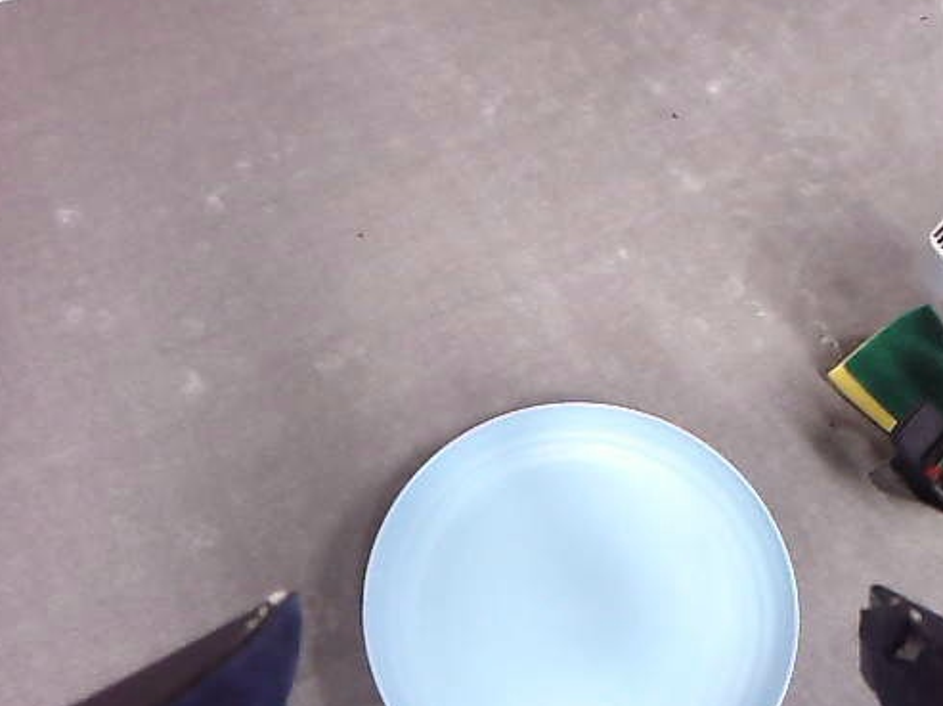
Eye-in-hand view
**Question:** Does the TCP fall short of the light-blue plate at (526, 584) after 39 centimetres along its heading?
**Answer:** No.

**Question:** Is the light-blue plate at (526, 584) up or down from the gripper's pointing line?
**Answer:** down

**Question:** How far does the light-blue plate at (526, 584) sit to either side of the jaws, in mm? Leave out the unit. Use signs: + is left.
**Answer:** 27

